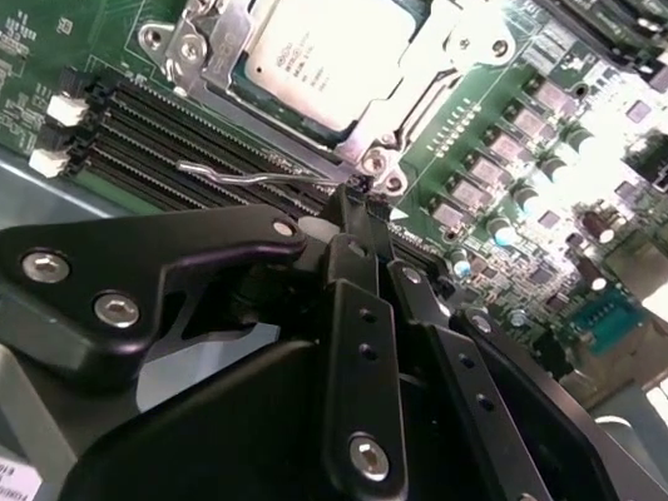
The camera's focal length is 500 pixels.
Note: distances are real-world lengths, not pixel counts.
line length the point at <33, 26> to the point at <481, 133>: 15 centimetres.
depth to the point at <547, 155>: 18 centimetres.
the point at <349, 68> distance from lens: 15 centimetres.
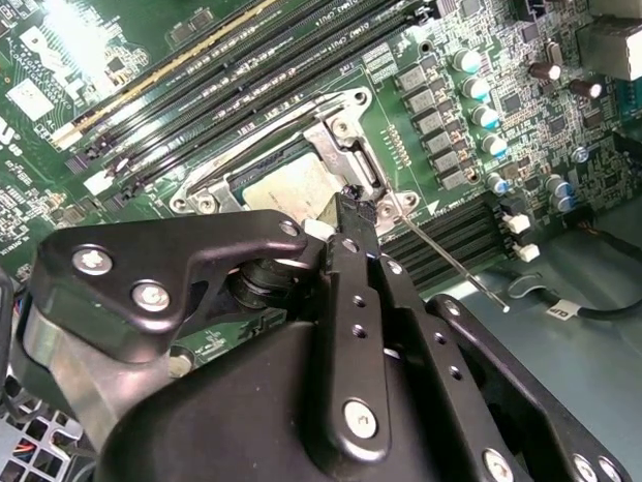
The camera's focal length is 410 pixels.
line length the point at <111, 399> to the point at <143, 83>: 14 centimetres.
depth to the point at <525, 70>: 17 centimetres.
the point at <111, 399> distance from lens: 6 centimetres.
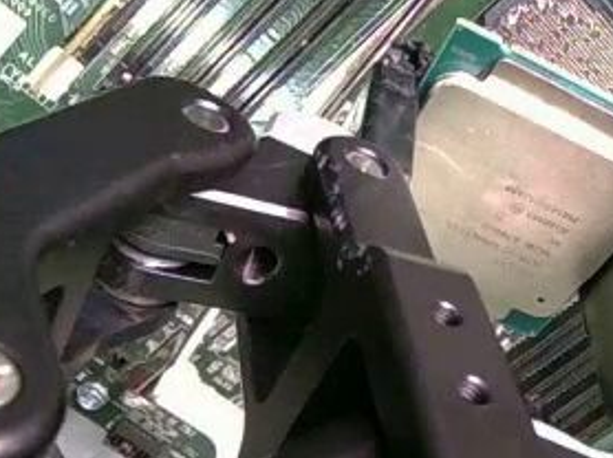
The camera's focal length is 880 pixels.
line length the point at <140, 5> to the point at <402, 357>: 13 centimetres.
depth to the point at <464, 426>: 7 centimetres.
the point at <402, 357> distance from lens: 8 centimetres.
